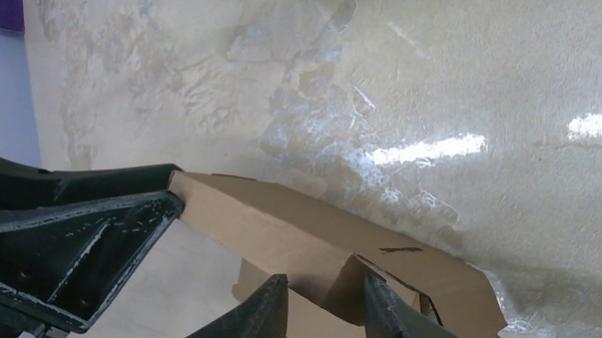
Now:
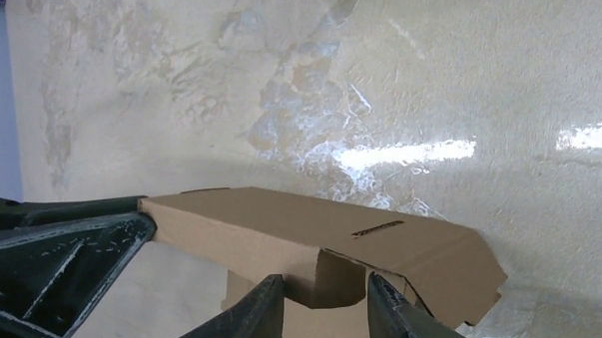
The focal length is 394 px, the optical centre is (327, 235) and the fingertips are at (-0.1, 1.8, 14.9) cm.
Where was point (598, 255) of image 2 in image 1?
[601, 233]
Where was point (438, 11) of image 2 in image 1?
[434, 11]
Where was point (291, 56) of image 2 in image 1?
[296, 63]
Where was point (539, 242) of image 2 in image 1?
[543, 225]
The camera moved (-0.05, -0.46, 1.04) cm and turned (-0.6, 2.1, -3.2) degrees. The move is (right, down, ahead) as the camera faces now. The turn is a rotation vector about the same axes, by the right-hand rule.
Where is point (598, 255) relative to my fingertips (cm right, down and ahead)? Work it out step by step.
Same point in image 1: (601, 233)
Lens distortion: small
With the camera's turn undone = (601, 233) rotated by (0.6, -2.1, 3.2) degrees = (580, 244)
Shift in x = 580 - 598 = -18 px
Pixels from centre = 580 - 327 = 253 px
Depth = (focal length · move right - pixels from centre · move ahead) / shift = (394 · (-0.05) - 253 · 1.04) / (-18) = (-19.7 - 263.12) / (-18) = -282.82 / (-18) = 15.7 cm
Right of the camera ≈ 11.0 cm
Down from the camera ≈ 0.8 cm
From the fingertips = (right, down, depth) - fingertips = (11.0, 0.8, 15.7) - (-0.1, 1.8, 14.9) = (11.1, -1.0, 0.8) cm
Would the fingertips close on that exact spot? no
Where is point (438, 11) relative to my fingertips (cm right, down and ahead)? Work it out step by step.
Same point in image 1: (434, 11)
Lens distortion: small
With the camera's turn undone = (434, 11) rotated by (0.6, -2.1, 3.2) degrees = (432, 14)
Shift in x = 432 - 438 = -6 px, too small to triangulate
Depth ≈ 18.8 cm
Right of the camera ≈ 5.4 cm
Down from the camera ≈ -10.8 cm
From the fingertips = (right, down, depth) - fingertips = (5.4, -10.8, 18.8) - (-0.1, 1.8, 14.9) = (5.5, -12.6, 3.9) cm
Would the fingertips close on that exact spot? no
